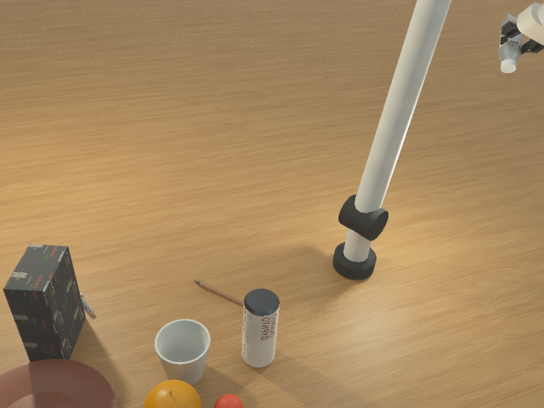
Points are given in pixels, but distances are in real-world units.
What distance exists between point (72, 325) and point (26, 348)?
2.82 inches

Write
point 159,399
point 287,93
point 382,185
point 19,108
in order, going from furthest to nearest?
point 287,93
point 19,108
point 382,185
point 159,399

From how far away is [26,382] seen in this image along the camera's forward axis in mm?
776

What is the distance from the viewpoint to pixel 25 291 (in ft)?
2.347

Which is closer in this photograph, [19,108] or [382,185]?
[382,185]

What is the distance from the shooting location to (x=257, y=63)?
1.790 metres

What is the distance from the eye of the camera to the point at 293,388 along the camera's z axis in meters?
0.805

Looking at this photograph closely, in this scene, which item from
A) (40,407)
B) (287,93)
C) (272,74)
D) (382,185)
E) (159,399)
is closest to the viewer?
(159,399)

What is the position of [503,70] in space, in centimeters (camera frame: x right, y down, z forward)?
(49.5, -28.6, 111.2)

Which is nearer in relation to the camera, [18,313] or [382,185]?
[18,313]

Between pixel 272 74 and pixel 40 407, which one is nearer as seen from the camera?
pixel 40 407

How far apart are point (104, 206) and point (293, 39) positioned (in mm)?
1157

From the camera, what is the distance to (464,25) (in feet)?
7.332

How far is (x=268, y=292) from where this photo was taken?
778 millimetres

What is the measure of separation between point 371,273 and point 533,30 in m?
0.586

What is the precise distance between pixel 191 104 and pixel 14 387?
0.950 m

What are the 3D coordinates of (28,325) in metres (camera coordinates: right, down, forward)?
(-0.355, 0.177, 0.759)

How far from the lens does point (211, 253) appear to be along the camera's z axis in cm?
103.1

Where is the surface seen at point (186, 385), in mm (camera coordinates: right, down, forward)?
(-119, 253, 726)

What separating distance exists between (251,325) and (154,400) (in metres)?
0.168

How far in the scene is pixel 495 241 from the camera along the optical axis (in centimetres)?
111.0

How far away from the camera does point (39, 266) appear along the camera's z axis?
0.750 m

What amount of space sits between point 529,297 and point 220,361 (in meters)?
0.593
